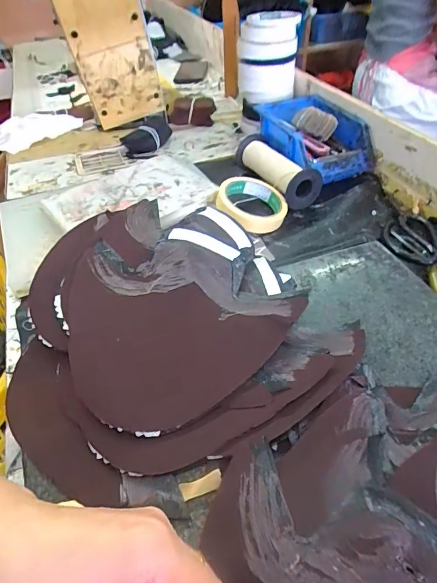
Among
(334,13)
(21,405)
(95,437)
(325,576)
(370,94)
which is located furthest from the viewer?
(334,13)

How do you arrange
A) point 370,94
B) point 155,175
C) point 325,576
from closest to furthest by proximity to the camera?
point 325,576 < point 155,175 < point 370,94

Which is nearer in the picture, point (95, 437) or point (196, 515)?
point (196, 515)

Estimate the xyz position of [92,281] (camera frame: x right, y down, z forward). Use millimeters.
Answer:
(-116, -10, 352)

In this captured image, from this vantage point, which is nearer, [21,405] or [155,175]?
[21,405]

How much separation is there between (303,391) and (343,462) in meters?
0.056

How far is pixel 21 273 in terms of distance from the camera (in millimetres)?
451

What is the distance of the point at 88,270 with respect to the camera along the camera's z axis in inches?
14.14

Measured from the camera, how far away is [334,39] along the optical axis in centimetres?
237.8

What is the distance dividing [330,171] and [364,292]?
245 millimetres

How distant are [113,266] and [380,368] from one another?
25.9 cm

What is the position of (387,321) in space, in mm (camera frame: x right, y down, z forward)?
(163, 29, 368)

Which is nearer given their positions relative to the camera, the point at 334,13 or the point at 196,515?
the point at 196,515

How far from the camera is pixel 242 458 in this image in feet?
0.844

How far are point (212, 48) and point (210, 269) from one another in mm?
1134

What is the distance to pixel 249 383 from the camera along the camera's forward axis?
0.290 m

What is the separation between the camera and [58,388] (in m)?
0.310

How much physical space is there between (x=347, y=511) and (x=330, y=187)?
0.472 m

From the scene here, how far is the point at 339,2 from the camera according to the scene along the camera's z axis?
2.205m

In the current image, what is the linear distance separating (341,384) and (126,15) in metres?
0.701

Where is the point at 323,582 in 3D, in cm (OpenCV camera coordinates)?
(5.6, 15.5, 20.4)

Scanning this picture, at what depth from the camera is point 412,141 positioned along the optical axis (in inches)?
20.25

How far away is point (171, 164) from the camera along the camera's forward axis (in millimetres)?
595
